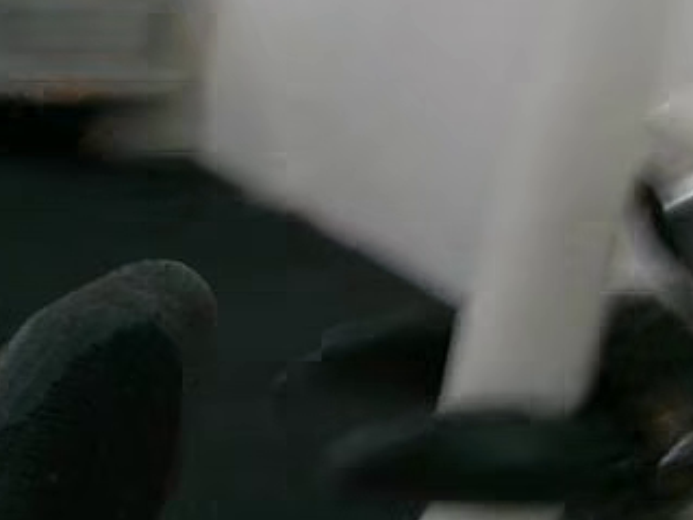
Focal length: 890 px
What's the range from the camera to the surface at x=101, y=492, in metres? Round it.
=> 0.08
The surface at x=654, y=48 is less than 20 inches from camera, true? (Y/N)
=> Y.
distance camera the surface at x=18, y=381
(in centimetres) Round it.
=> 7
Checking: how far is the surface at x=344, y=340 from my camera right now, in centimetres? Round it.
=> 25
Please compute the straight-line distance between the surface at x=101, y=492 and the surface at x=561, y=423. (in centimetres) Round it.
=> 15
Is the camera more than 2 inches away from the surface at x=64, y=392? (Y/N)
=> Y.
